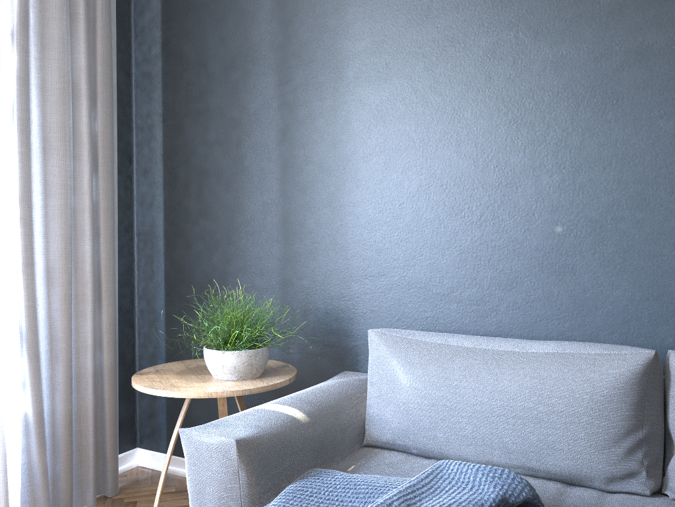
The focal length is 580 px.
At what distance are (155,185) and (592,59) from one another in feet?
6.38

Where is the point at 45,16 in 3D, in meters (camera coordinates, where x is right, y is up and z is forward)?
(-1.12, 0.95, 2.25)

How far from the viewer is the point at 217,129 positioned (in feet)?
8.56

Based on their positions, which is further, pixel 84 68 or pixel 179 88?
pixel 179 88

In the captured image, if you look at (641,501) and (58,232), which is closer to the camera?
(641,501)

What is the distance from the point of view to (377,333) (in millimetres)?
1919

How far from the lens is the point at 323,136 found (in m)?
2.35

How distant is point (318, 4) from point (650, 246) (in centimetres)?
153

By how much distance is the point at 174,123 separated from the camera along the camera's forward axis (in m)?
2.73

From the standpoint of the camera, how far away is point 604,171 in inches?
73.4

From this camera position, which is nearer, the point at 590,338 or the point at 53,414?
the point at 590,338

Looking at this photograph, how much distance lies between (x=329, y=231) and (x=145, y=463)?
1.52 m

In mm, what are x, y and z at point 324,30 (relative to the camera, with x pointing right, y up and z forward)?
(-51, 930, 2337)

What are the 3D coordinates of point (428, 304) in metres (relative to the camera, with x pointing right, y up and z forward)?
(0.33, -0.15, 2.16)

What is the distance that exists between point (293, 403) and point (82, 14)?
5.78ft

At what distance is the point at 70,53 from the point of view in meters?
2.30

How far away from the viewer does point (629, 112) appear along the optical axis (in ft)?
6.00

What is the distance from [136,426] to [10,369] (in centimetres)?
92

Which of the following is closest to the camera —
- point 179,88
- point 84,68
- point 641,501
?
point 641,501

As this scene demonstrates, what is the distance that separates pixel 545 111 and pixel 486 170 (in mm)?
268

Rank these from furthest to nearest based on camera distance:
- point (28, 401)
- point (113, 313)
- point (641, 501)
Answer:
point (113, 313)
point (28, 401)
point (641, 501)

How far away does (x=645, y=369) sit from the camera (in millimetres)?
1545

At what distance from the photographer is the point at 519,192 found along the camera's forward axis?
1992 millimetres
